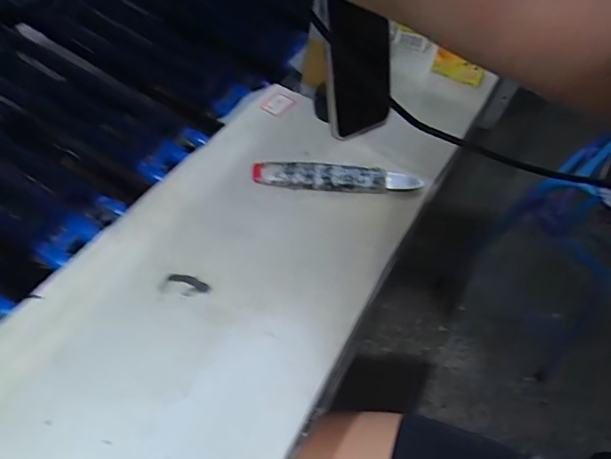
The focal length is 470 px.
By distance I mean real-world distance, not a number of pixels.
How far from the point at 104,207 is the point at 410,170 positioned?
327 millimetres

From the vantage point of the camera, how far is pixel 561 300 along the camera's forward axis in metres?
1.302

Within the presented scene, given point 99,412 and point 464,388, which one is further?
point 464,388

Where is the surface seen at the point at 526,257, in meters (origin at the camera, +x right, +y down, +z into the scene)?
(0.572, 0.071, 1.230)

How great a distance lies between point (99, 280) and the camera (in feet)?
1.232

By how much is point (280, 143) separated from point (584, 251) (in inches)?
40.91

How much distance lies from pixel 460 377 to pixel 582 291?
0.452m

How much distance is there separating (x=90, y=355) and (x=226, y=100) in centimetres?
40.0

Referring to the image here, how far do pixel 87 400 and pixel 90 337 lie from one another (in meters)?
0.046

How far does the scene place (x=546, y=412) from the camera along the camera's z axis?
3.644 feet

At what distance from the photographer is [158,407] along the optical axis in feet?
1.081

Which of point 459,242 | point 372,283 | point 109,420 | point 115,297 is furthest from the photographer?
point 459,242

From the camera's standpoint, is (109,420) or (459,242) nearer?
(109,420)

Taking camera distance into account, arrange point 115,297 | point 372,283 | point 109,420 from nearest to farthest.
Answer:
point 109,420
point 115,297
point 372,283

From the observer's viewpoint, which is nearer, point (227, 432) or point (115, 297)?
point (227, 432)

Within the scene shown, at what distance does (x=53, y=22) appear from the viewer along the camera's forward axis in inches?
29.36

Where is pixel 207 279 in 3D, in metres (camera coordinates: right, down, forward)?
(-0.082, 0.042, 0.394)

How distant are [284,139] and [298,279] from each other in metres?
0.168

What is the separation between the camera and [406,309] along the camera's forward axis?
129.9 centimetres

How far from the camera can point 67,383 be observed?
32.8 cm

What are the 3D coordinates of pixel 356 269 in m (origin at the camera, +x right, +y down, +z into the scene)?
(0.045, 0.036, 0.424)

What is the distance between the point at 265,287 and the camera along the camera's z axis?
397 mm

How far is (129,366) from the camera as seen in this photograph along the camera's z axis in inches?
13.46
